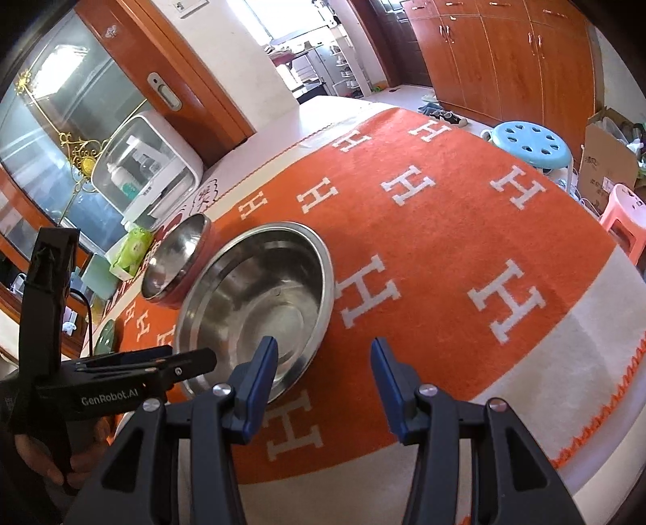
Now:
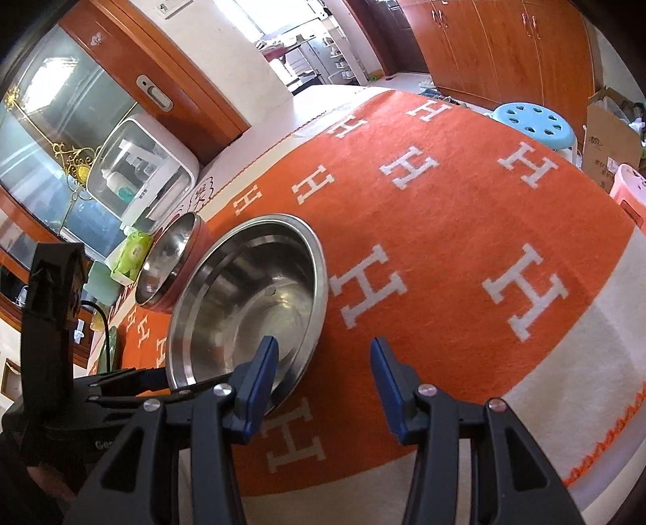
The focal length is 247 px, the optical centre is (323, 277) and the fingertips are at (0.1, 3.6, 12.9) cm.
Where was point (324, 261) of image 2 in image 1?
[331, 268]
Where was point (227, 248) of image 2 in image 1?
[238, 251]
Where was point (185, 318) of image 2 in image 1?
[194, 312]
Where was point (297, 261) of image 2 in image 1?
[303, 266]
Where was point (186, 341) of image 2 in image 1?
[194, 333]
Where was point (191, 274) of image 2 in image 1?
[201, 272]
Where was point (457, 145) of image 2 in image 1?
[453, 166]
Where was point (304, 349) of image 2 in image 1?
[309, 347]
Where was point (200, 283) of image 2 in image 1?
[209, 282]
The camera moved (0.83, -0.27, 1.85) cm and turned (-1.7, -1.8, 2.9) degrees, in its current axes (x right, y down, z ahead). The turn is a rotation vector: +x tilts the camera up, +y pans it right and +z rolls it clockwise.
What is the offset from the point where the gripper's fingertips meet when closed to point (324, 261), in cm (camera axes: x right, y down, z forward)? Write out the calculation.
In image 1: (331, 268)
Lens distortion: small
Corrected for the turn = (331, 268) rotated by (1.7, 1.8, -2.9) degrees = (338, 260)
Disparity in x = 338 - 324 = 14 px
Pixels from centre = 338 - 323 = 15 px
Depth = (focal length × move right - pixels from centre × move ahead) / disparity = (247 × 0.83 - 15 × 1.85) / 14 = (205.01 - 27.75) / 14 = 177.26 / 14 = 12.7 cm
Right of the camera = (x - centre x) × depth / focal length = (324 - 323) × 12.7 / 247 = 0.1 cm
Down from the camera = (y - centre y) × depth / focal length = (261 - 277) × 12.7 / 247 = -0.8 cm
Offset = (right, down, depth) - fingertips = (0.1, -0.8, 12.7) - (0.1, 3.6, 12.9) = (0.0, -4.4, -0.2) cm
Between the fingers? no
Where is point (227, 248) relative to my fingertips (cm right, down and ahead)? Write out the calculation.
In image 1: (238, 251)
Lens distortion: small
Corrected for the turn = (238, 251) rotated by (1.7, 1.8, -2.9) degrees = (245, 248)
Disparity in x = 245 - 227 = 18 px
Pixels from centre = 245 - 323 = -78 px
Depth = (focal length × move right - pixels from centre × move ahead) / disparity = (247 × 0.83 - (-78) × 1.85) / 18 = (205.01 - (-144.3)) / 18 = 349.31 / 18 = 19.4 cm
Right of the camera ≈ -8.1 cm
Down from the camera ≈ -2.4 cm
Offset = (right, down, depth) - fingertips = (-8.1, -2.4, 19.4) - (0.1, 3.6, 12.9) = (-8.2, -6.0, 6.5) cm
Between the fingers? no
